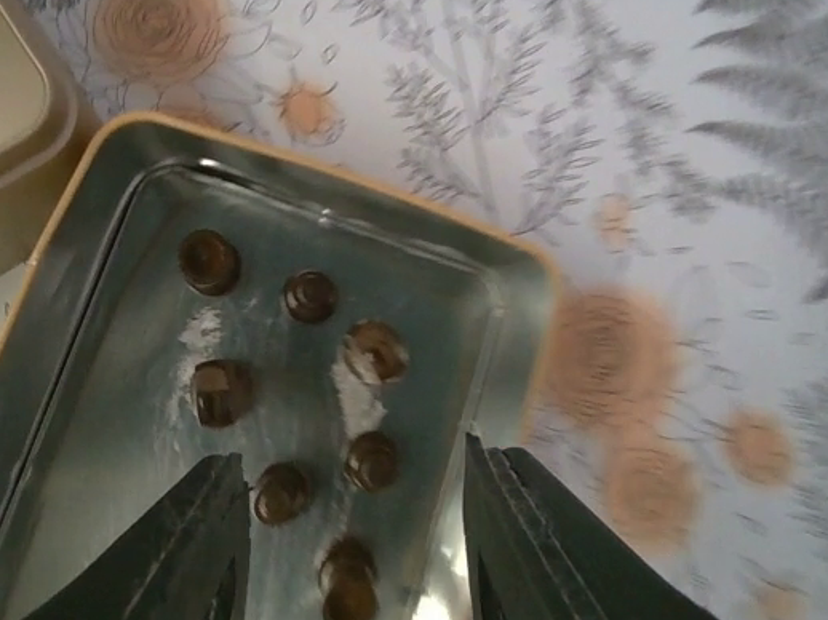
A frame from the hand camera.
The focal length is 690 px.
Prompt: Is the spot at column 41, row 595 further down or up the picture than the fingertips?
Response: down

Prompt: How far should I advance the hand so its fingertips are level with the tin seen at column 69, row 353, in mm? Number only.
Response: 86

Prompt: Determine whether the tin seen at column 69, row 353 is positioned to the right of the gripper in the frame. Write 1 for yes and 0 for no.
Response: 0

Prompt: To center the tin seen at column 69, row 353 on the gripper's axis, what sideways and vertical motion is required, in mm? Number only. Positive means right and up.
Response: [-85, -37]

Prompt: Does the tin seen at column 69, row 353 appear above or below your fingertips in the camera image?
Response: above

